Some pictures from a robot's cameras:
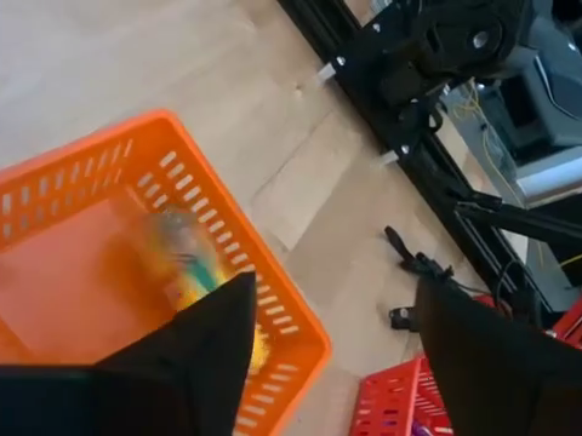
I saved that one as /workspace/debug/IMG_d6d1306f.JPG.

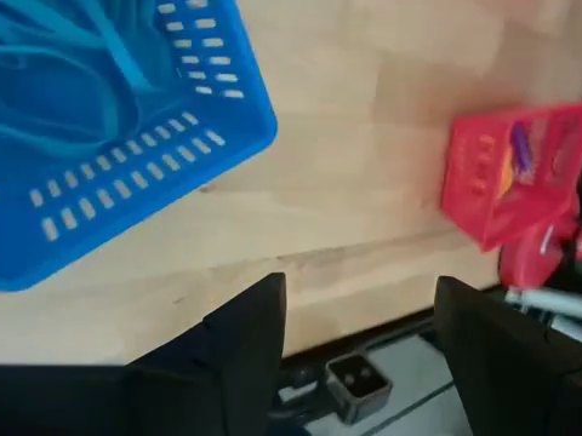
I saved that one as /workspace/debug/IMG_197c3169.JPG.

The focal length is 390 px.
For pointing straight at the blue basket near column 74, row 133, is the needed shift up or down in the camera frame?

Up.

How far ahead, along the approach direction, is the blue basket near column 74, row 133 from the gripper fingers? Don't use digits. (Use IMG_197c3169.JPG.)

Eight centimetres.

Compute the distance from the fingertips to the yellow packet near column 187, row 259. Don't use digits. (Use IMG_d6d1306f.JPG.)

Fourteen centimetres.

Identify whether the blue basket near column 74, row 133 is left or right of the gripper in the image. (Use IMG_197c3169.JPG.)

Left.

